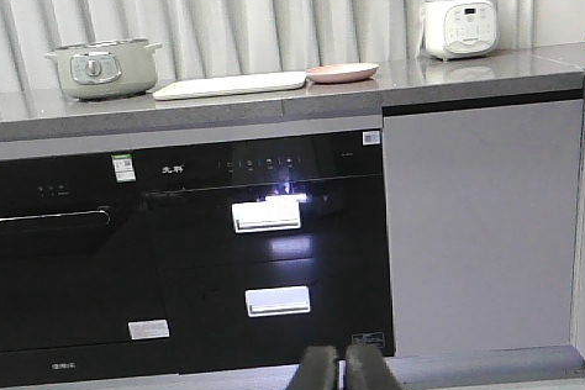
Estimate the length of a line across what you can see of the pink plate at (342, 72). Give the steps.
Actual size ≈ 17.1 cm
Edges: (307, 75), (375, 70)
Size in pixels = sqrt((375 - 307)^2 + (75 - 70)^2) = 68 px
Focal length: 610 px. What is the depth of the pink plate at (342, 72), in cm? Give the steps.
Distance from the camera = focal length * actual size / size in pixels = 610 * 17.1 / 68 = 153.4 cm
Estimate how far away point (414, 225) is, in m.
1.516
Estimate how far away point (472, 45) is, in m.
1.756
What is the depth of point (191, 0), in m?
1.919
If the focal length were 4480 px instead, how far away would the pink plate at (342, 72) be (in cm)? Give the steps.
Distance from the camera = focal length * actual size / size in pixels = 4480 * 17.1 / 68 = 1126.6 cm
